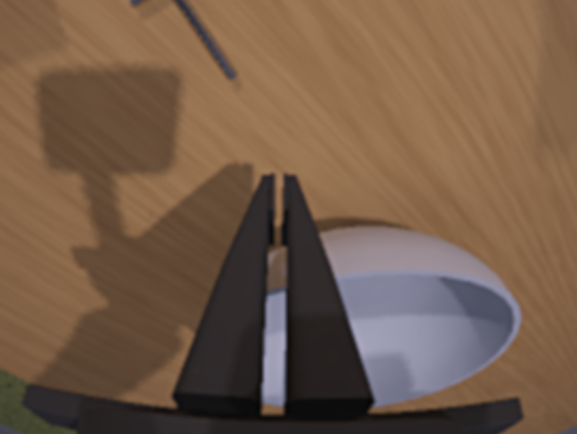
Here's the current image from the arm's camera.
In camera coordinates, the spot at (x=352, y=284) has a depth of 238 mm.
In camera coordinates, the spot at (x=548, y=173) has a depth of 187 mm.
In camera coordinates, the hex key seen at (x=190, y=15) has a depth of 129 mm.
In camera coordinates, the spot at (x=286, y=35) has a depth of 138 mm.
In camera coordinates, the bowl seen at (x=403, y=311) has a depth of 255 mm.
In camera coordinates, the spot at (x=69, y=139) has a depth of 169 mm.
